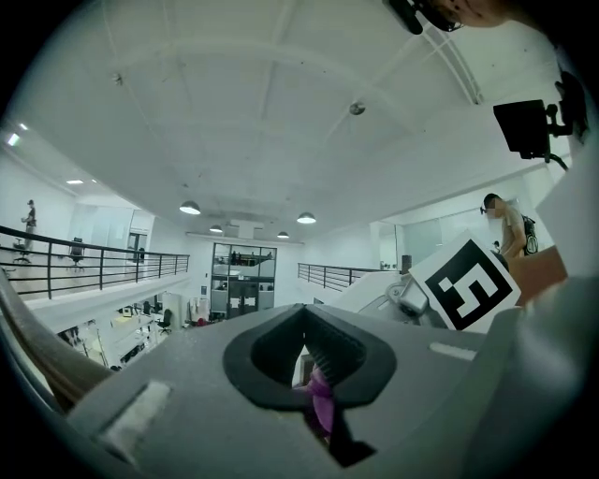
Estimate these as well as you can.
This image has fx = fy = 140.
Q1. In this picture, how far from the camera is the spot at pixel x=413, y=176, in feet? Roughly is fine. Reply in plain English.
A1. I'd say 6 feet.

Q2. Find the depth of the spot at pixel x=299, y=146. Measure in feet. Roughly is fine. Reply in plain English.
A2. That's 9 feet.

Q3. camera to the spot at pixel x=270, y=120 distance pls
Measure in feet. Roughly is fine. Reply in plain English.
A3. It's about 7 feet away.

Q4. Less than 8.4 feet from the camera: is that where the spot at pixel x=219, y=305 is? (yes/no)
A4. no

